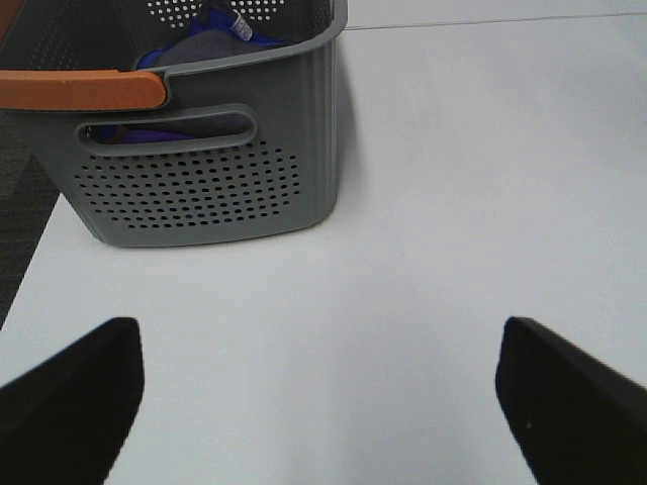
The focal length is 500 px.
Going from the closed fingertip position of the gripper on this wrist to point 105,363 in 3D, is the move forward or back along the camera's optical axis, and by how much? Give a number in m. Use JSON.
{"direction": "back", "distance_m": 0.021}

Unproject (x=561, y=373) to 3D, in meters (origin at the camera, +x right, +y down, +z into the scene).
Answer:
(0.045, 0.029, 0.095)

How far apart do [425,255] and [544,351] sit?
324 mm

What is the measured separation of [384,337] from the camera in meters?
0.378

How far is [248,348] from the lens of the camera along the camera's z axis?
381 mm

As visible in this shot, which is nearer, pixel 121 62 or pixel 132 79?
pixel 132 79

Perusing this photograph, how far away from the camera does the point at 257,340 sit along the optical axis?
38.4 centimetres

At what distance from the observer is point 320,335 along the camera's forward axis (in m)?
0.383

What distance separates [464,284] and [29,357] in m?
0.344

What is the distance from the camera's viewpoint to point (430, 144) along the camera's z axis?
50.8cm

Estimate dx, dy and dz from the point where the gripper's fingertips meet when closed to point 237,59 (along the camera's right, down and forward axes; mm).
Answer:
(-50, -127, 176)

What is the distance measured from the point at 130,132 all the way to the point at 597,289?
14.60 inches

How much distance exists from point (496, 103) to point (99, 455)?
53.1cm

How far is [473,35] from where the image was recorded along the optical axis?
0.627 meters

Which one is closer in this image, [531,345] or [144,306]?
[531,345]

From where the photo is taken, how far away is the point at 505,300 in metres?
0.391

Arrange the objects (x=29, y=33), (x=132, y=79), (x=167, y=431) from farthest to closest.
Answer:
(x=29, y=33) > (x=167, y=431) > (x=132, y=79)

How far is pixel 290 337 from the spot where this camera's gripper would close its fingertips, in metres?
0.270

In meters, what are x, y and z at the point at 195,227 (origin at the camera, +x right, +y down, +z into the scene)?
(-0.106, 0.006, 0.420)

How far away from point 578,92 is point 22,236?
4.740 feet

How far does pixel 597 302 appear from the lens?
38.7 centimetres

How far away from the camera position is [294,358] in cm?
37.3

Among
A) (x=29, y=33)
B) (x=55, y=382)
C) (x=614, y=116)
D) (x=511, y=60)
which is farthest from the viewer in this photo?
(x=511, y=60)

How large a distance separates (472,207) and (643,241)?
0.138m

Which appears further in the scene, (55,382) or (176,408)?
(176,408)

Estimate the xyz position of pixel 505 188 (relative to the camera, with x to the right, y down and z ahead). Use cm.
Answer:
(17.1, -3.0, 46.4)

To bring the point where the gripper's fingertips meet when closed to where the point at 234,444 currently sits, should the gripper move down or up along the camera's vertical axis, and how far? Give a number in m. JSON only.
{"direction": "down", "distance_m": 0.118}
